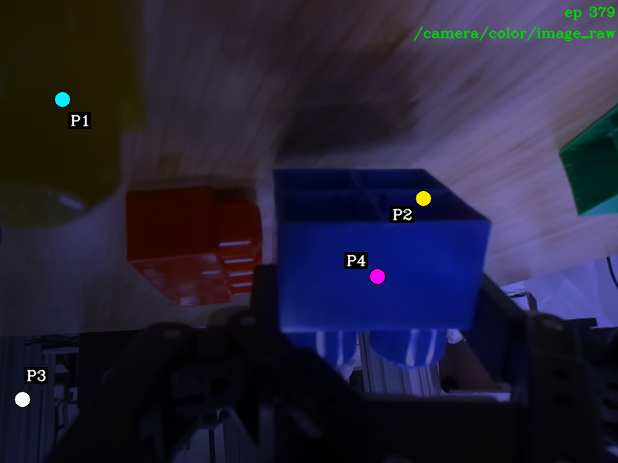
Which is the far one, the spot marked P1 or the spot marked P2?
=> The spot marked P2 is the more distant one.
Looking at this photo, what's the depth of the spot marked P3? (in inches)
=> The camera is 24.4 inches from the spot marked P3.
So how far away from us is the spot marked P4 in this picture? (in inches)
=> That's 5.6 inches.
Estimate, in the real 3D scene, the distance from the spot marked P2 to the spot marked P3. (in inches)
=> It's about 26.6 inches.
